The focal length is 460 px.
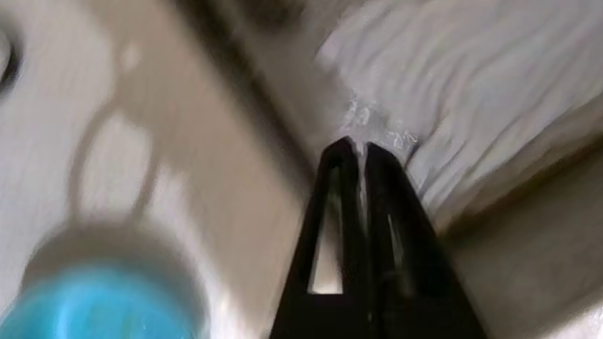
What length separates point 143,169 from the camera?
0.277 m

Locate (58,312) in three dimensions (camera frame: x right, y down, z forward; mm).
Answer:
(-149, 88, 287)

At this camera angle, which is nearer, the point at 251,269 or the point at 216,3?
the point at 251,269

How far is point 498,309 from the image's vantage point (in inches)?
13.93

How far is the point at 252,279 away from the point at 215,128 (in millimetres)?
92

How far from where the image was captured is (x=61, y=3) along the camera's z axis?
27.6 cm

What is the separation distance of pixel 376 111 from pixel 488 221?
168mm

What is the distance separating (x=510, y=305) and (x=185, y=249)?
249 mm

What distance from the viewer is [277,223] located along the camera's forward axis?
0.275 m

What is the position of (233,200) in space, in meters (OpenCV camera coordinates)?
(-0.040, 0.018, 0.275)

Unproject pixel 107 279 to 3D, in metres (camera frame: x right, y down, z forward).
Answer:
(-0.117, 0.066, 0.283)

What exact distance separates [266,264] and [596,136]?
0.426m

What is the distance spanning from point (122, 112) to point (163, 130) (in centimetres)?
2.6

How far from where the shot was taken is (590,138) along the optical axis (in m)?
0.502

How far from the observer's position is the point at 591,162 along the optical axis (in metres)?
0.493

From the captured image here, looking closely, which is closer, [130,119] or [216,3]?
[130,119]

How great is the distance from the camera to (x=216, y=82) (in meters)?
0.273

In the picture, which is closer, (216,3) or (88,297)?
(88,297)

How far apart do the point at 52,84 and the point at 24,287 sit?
0.414ft

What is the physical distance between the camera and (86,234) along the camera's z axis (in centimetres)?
28.2

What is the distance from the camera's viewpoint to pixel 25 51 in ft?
0.912
